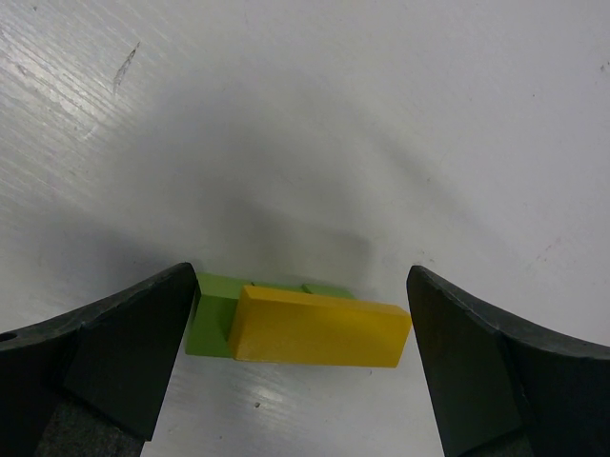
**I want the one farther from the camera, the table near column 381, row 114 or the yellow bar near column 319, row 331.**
The table.

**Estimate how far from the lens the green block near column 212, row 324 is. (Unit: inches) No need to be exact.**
6 in.

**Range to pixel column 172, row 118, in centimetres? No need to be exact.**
14 cm.

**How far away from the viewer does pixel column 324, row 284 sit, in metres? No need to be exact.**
0.19 m.

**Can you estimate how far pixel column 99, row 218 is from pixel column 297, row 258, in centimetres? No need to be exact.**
8 cm.

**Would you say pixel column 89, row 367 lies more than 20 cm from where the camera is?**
No.

